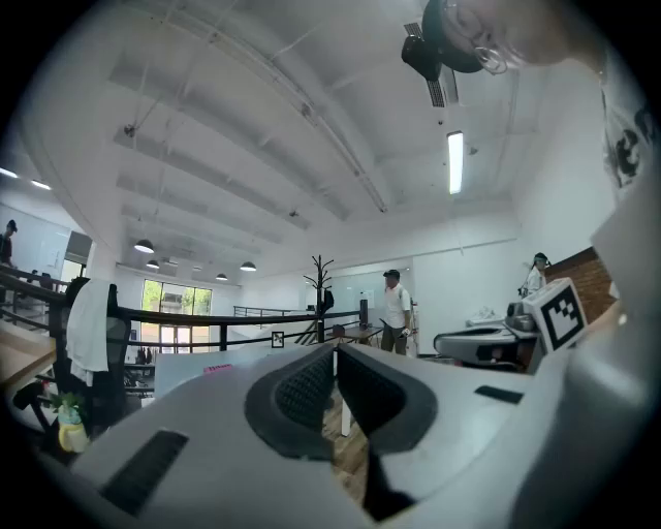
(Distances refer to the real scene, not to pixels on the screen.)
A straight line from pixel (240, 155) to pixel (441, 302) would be four hundred seventy-seven centimetres long.
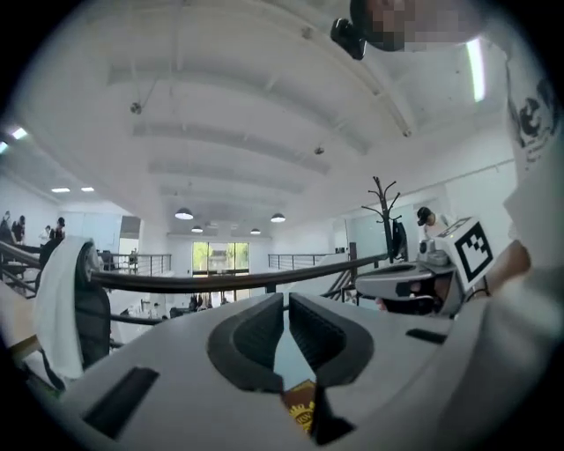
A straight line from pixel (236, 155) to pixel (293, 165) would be one hundred sixty-five centimetres long.
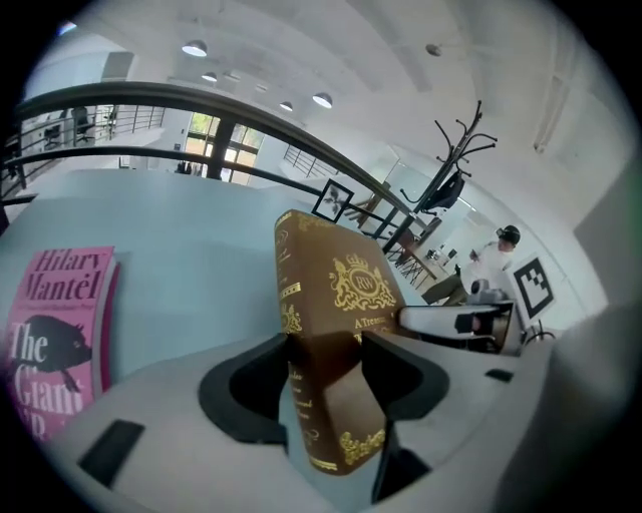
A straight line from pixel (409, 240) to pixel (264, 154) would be six hundred forty-seven centimetres long.
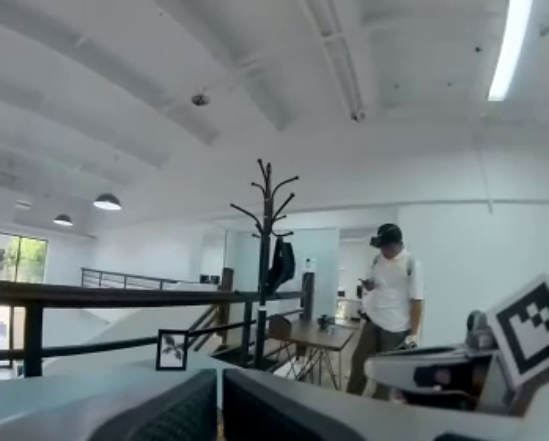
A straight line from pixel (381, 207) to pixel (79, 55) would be four hundred twenty-seven centimetres long.
